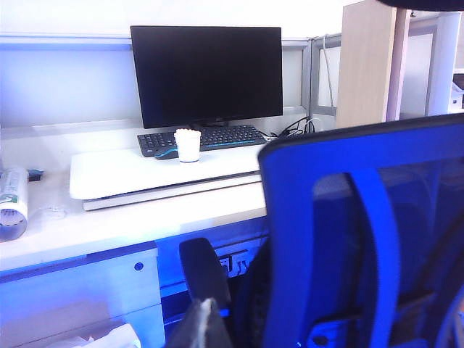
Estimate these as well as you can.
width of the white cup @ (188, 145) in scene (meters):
0.07
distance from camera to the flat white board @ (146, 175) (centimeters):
89
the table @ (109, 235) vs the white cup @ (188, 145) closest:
table
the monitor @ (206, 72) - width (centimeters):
32
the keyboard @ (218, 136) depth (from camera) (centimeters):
118
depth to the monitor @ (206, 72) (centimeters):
115
